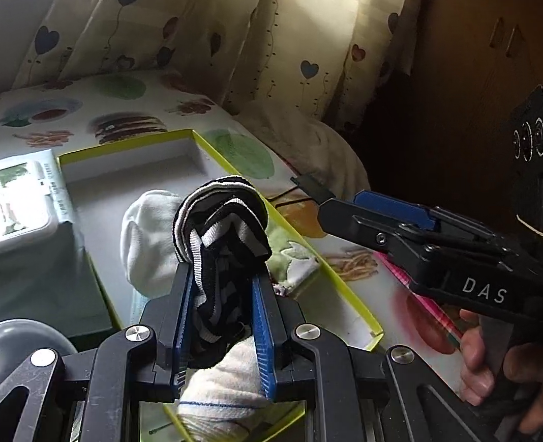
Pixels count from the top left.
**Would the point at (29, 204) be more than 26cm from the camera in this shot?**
No.

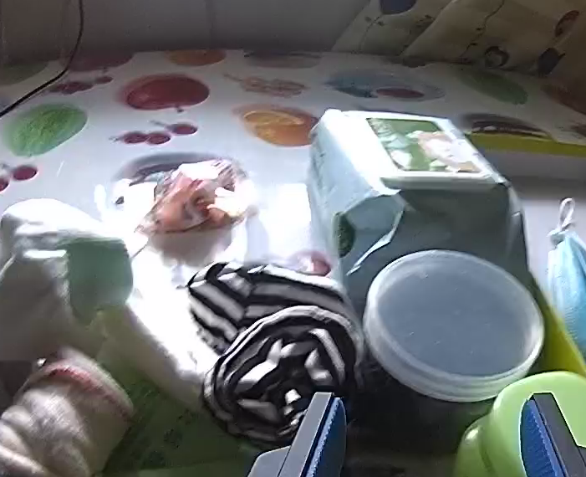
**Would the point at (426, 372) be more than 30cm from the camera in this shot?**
No.

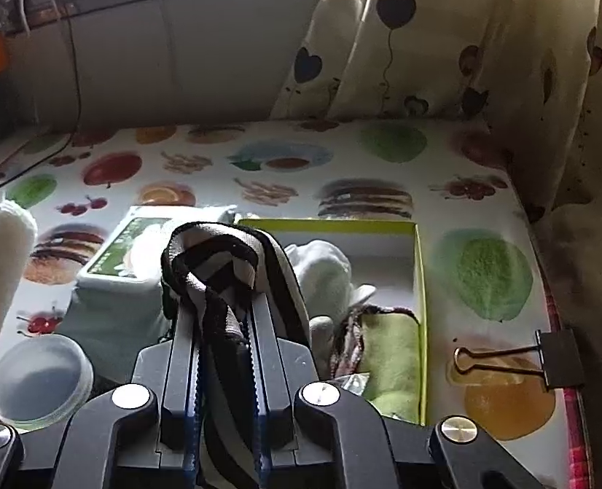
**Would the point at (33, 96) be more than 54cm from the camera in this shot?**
Yes.

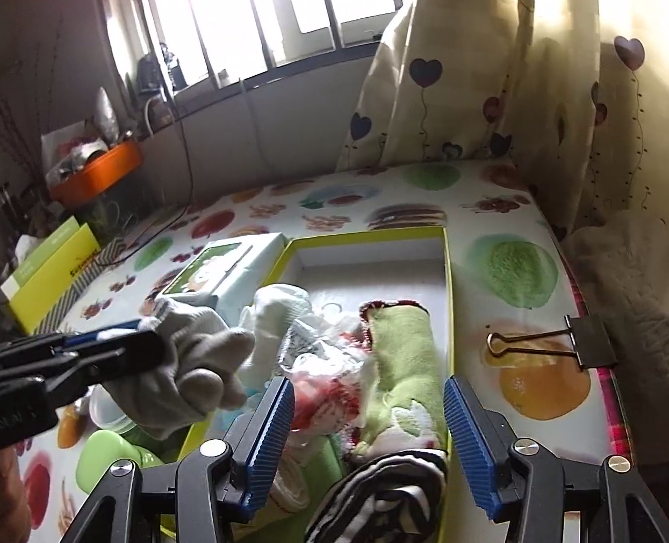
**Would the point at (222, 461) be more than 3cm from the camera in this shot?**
Yes.

